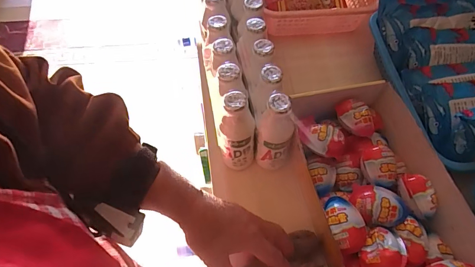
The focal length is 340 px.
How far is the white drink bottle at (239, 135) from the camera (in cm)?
48.7
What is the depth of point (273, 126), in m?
0.462
